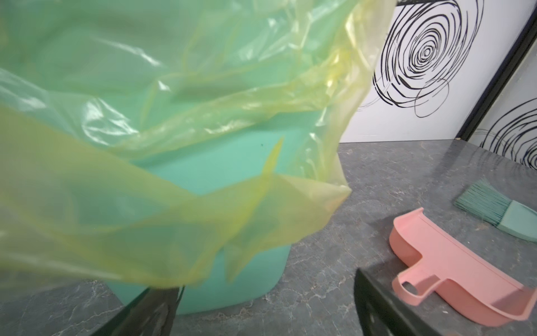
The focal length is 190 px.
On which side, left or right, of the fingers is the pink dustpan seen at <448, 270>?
Right.
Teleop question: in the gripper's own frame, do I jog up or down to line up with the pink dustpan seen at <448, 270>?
Down.
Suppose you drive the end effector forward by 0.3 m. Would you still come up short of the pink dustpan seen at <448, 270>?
No.
